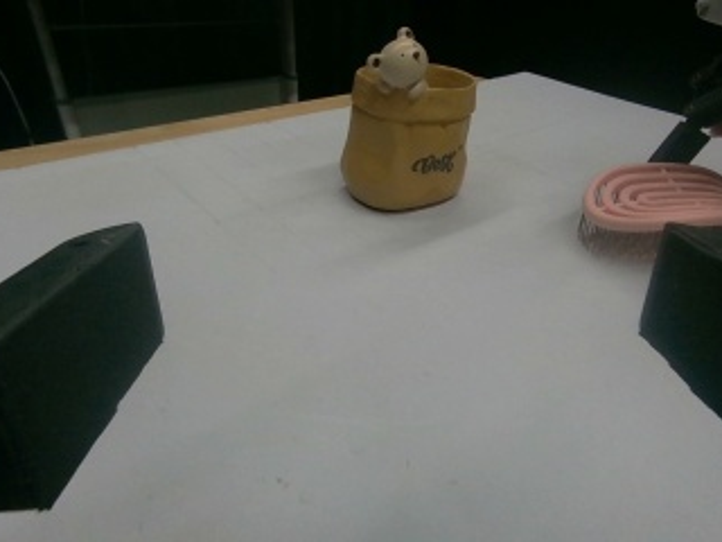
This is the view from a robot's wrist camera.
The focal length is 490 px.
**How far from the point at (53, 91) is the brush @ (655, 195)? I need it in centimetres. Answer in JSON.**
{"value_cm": 163.4}

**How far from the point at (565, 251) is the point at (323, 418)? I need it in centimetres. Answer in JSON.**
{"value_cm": 18.4}

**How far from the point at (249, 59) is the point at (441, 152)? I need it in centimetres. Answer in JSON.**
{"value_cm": 164.8}

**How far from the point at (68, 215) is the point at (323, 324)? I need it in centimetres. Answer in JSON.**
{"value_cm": 18.4}

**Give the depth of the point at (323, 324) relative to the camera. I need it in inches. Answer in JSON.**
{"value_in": 8.9}

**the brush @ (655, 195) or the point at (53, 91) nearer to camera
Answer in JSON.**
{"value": "brush @ (655, 195)"}

